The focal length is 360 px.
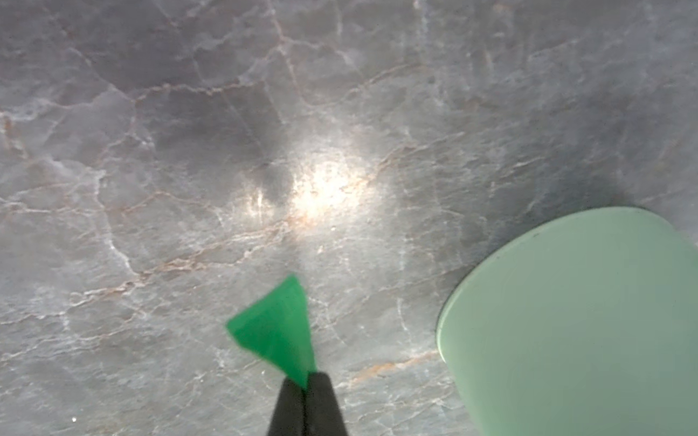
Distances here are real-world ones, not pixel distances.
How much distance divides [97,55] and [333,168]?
6.8 centimetres

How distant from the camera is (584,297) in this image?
130 millimetres

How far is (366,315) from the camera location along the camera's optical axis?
0.157 metres

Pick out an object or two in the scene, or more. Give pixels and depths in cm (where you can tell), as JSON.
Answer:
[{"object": "cup", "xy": [614, 346], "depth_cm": 12.1}, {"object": "single straw", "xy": [275, 330]}]

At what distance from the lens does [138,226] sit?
106 millimetres

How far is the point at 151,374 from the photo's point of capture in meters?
0.151

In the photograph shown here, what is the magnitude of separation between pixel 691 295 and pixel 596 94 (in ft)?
0.206

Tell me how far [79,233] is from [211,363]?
0.260ft

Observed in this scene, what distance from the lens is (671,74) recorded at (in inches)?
4.73

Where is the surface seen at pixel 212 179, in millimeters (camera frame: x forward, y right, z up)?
(102, -41, 11)

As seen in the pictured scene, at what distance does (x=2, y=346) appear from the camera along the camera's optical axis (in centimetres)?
12.3

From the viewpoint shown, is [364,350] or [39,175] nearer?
[39,175]

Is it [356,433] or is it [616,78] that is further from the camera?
[356,433]

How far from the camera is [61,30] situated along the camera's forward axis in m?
0.071

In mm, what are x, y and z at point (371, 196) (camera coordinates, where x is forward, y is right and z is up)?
(120, 7, 7)

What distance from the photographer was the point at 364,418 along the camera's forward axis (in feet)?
0.704
